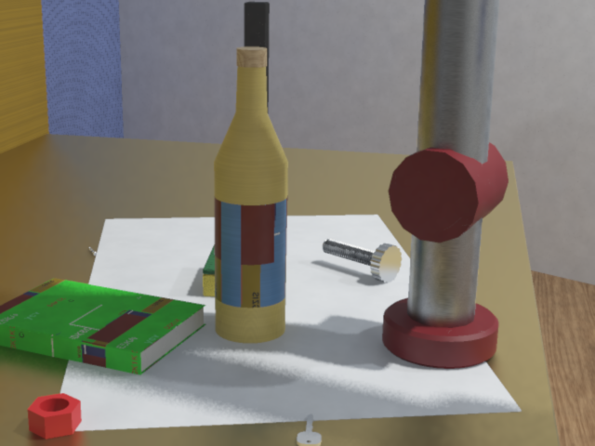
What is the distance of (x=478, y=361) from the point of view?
0.921 meters

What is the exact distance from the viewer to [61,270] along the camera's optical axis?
116.9 centimetres

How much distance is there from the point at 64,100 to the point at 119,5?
0.593 metres

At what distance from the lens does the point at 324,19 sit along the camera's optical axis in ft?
13.205

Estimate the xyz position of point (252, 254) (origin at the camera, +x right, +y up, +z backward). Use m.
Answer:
(-0.046, -0.032, -0.938)

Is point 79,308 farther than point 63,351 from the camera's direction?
Yes

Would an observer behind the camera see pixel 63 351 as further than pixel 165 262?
No

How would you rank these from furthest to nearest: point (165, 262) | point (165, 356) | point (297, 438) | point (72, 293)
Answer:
point (165, 262), point (72, 293), point (165, 356), point (297, 438)

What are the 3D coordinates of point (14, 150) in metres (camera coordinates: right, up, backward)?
(-0.562, 0.145, -1.835)

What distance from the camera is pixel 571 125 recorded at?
3.456 meters

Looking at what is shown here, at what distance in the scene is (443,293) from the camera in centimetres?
91.7

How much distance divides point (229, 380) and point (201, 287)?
253 mm

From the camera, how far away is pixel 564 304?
3.338 metres

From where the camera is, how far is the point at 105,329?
935mm

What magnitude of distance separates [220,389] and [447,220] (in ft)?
0.875

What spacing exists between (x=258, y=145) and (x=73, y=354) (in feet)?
0.908

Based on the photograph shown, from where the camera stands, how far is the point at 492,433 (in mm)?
797

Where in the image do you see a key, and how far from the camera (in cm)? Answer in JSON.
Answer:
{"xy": [309, 435], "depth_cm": 78.2}

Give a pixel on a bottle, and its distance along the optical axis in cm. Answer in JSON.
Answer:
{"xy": [250, 214], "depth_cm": 92.6}
